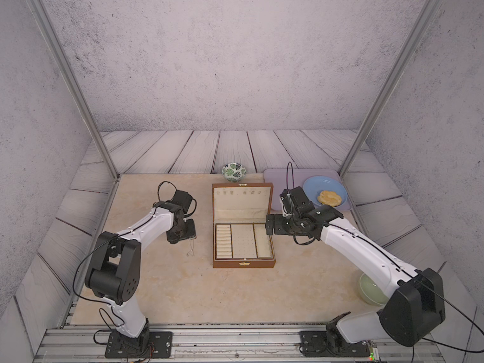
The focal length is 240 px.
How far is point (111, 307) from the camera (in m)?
0.531
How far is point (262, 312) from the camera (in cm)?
82.0
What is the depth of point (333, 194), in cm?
109.5
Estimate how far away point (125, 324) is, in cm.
58.2
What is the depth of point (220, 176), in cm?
123.1
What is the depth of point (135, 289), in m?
0.521
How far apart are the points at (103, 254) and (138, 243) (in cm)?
7.1
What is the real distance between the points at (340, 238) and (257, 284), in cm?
43.9
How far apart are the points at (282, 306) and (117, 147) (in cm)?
98.1
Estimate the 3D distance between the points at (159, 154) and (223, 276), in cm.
65.1
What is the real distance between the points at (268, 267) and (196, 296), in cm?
28.8
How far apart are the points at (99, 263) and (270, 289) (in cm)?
60.9
